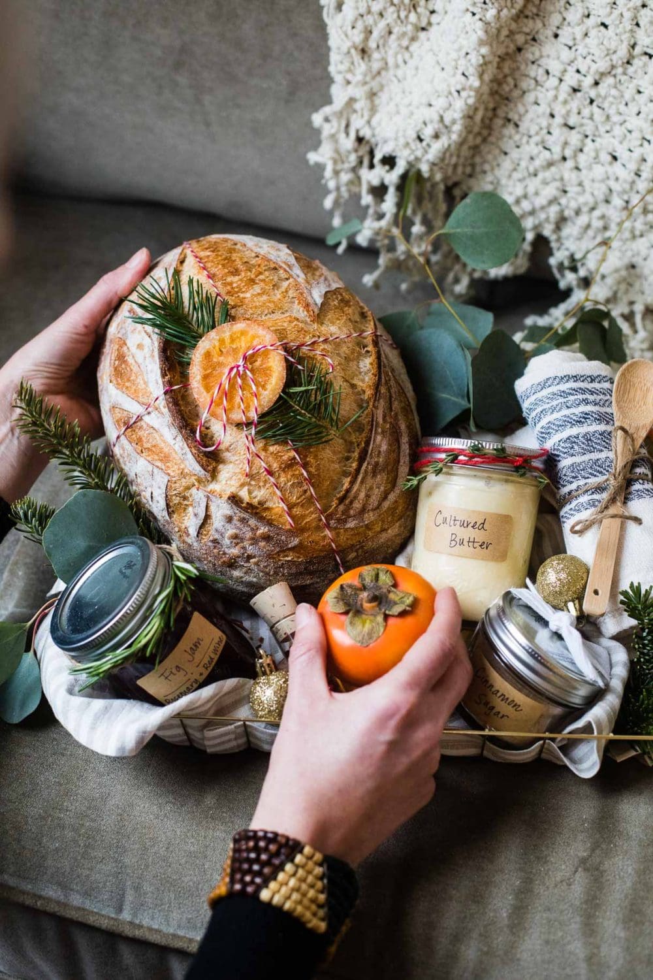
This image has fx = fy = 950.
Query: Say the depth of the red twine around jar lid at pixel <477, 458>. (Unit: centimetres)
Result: 60.5 centimeters
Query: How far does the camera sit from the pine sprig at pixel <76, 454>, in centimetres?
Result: 63.5 centimeters
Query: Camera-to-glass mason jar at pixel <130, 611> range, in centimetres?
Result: 53.1 centimeters
